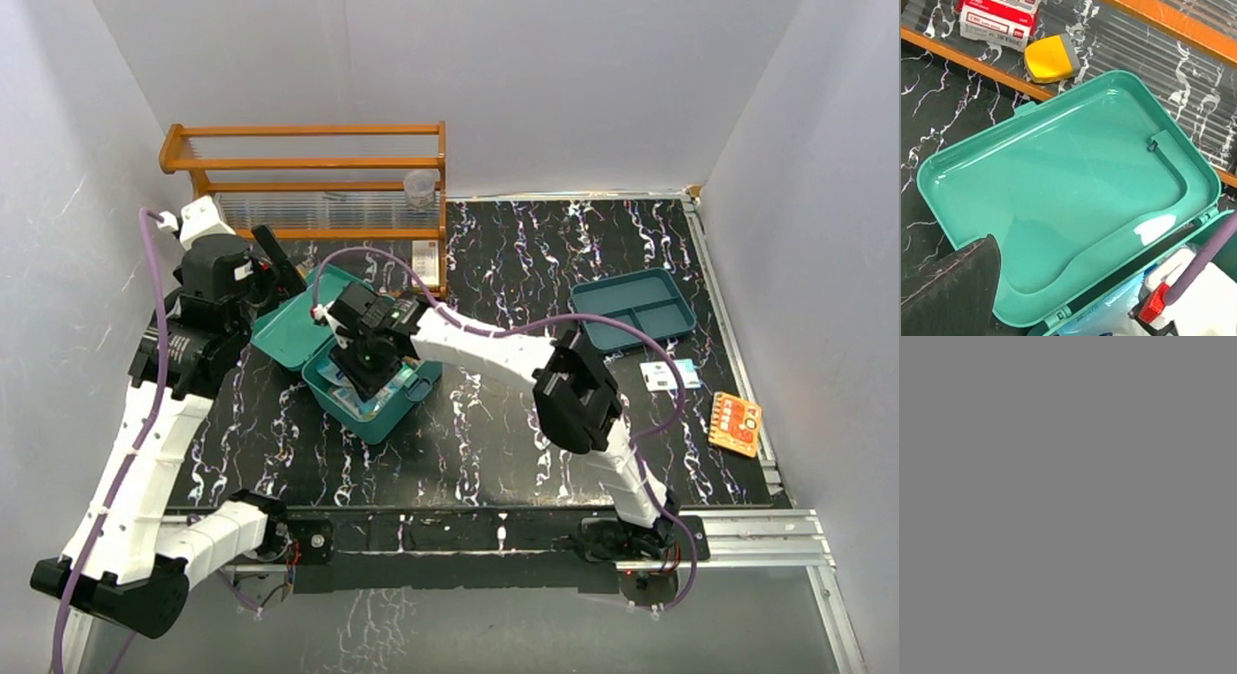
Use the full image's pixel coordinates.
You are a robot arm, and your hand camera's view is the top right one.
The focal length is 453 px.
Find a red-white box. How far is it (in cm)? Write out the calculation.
Location: (998, 10)
Endpoints: (959, 1), (1034, 30)
Size in pixels = √((1034 - 959)² + (30 - 1)²) = 80 px
Physical size ≈ 7.6 cm
Depth = focal length × physical size / size in pixels = 453 × 7.6 / 80 = 43.0 cm
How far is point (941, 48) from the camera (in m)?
0.436
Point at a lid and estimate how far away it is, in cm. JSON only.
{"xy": [1072, 181], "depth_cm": 39.1}
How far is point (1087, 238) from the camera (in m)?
0.370
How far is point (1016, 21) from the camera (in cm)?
45.3
